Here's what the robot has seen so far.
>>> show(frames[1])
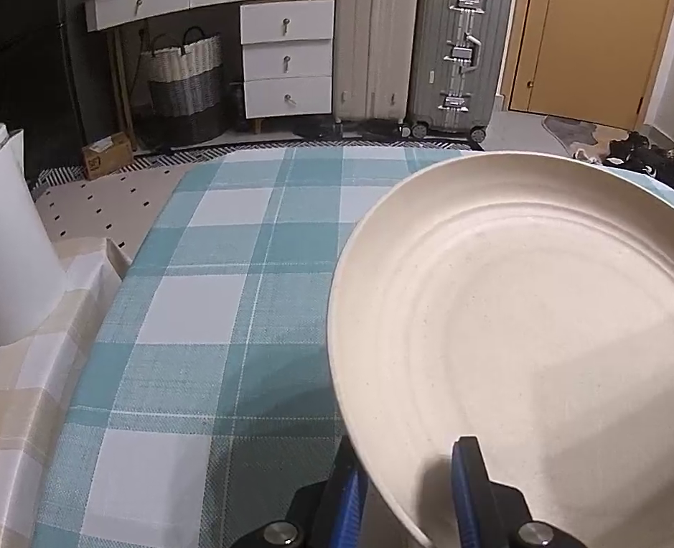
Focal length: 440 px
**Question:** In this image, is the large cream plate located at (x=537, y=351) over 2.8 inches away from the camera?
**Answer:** Yep

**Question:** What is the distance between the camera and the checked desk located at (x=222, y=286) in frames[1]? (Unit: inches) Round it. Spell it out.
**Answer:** Sixteen inches

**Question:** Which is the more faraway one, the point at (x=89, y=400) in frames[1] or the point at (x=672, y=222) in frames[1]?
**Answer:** The point at (x=89, y=400) in frames[1]

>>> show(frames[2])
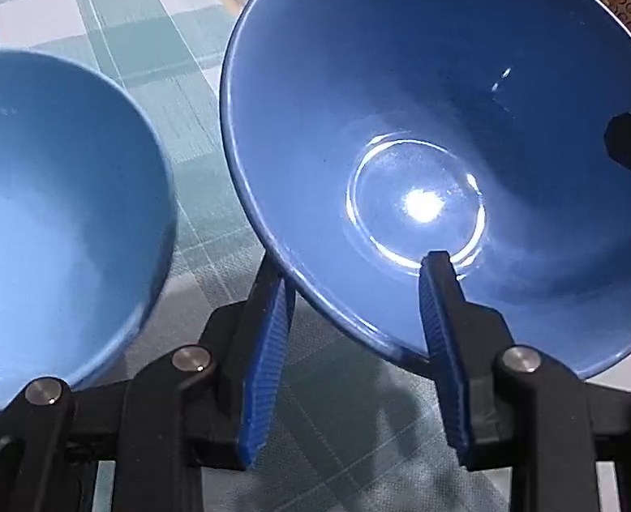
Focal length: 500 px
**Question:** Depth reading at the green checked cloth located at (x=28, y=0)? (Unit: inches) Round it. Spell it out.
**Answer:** Fifteen inches

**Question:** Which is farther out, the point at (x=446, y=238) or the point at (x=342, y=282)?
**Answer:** The point at (x=446, y=238)

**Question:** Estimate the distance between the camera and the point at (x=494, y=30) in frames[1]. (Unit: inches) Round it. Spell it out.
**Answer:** Sixty-six inches

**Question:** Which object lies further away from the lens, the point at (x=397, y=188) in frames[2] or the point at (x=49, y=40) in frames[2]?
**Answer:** The point at (x=49, y=40) in frames[2]

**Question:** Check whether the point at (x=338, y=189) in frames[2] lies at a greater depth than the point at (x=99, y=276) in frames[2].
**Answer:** Nope

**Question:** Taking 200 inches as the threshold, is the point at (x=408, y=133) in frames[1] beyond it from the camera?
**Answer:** Nope

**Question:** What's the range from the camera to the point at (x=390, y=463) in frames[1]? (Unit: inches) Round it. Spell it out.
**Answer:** Five inches

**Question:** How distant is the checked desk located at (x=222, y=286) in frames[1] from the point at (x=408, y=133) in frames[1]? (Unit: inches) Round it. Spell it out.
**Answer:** Seventy-four inches

